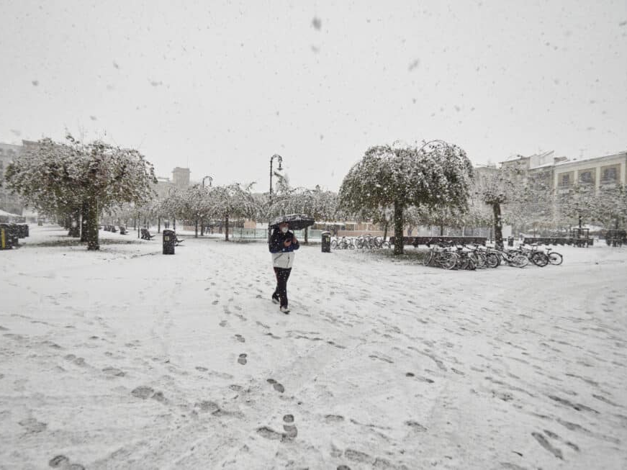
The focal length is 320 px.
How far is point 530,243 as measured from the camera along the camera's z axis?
3016 centimetres

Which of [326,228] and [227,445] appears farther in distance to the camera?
[326,228]

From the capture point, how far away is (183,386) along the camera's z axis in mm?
3006

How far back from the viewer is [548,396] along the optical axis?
11.0 feet

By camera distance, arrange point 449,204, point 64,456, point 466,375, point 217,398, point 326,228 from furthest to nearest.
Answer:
point 326,228 > point 449,204 > point 466,375 > point 217,398 > point 64,456

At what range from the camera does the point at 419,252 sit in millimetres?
20535

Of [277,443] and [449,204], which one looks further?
[449,204]

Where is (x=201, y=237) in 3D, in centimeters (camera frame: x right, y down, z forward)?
(-1279, 25, 3531)

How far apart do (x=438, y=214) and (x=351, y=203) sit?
408 inches

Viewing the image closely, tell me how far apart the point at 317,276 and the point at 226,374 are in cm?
694

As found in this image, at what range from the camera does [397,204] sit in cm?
1639

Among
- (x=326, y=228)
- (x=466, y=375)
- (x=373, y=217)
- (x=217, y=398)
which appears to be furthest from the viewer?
(x=326, y=228)

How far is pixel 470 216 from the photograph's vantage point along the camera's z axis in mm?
36172

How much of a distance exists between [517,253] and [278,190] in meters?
19.3

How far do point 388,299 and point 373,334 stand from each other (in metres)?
2.59

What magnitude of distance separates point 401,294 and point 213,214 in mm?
23096

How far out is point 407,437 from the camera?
249 cm

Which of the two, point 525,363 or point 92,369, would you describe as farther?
point 525,363

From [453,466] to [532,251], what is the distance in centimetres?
1573

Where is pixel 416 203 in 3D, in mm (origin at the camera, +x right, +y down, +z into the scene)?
(4887, -1510, 15359)

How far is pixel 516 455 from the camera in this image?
237 cm

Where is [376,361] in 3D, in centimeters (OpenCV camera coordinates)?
(76, 155, 391)

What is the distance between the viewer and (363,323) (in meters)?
5.44
